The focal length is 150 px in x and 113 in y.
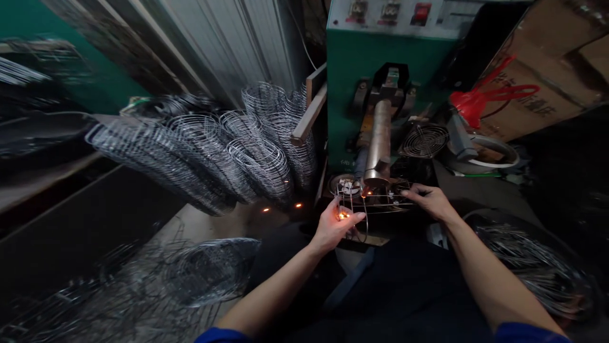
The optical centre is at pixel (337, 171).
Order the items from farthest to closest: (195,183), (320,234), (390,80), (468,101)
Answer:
(195,183) → (468,101) → (390,80) → (320,234)

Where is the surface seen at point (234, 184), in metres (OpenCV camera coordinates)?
(-0.545, 0.090, 0.787)

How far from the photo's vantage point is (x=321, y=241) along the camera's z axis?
0.280 meters

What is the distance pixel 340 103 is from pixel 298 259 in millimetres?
562

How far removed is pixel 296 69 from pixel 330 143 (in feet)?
2.366

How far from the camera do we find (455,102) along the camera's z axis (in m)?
0.459

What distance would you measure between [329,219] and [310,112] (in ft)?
1.172

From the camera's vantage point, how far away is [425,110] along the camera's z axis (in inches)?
18.11

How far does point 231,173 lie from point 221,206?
43.6 centimetres

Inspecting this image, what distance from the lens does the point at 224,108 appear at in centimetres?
125.0

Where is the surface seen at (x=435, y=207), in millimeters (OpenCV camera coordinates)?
(208, 103, 318)

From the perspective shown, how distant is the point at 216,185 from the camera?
0.841 m

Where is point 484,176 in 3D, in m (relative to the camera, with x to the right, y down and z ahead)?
(0.795, 0.035, 0.808)

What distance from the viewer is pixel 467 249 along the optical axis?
28.7cm

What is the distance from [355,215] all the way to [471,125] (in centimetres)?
53.3

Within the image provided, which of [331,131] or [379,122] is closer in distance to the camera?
[379,122]

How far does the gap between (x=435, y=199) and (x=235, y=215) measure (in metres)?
1.139

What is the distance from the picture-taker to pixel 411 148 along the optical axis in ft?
1.722

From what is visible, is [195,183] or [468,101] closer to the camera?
[468,101]

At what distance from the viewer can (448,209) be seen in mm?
317

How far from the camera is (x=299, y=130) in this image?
0.361 metres

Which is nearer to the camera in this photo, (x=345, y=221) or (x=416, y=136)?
(x=345, y=221)

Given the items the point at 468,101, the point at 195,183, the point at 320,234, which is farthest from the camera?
the point at 195,183
